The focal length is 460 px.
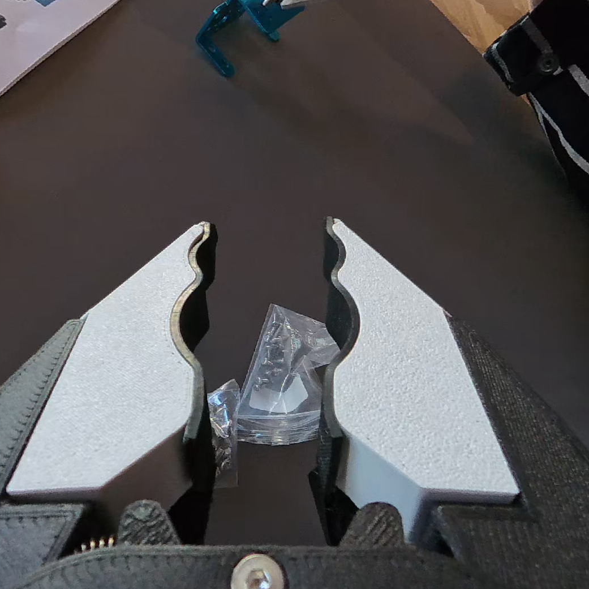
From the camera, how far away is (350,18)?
306 mm

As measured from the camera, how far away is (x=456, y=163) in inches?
12.17

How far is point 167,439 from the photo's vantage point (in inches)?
2.77

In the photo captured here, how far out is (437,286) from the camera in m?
0.26

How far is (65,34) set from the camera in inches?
7.56

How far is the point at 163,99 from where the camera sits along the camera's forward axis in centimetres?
20.8

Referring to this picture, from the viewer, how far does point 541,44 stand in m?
0.30

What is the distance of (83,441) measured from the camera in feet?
0.23

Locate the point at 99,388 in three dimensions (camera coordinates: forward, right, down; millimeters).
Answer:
(78, -34, 16)

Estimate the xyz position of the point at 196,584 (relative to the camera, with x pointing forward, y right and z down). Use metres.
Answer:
(0.052, -0.011, 0.031)

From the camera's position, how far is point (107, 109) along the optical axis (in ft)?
0.63
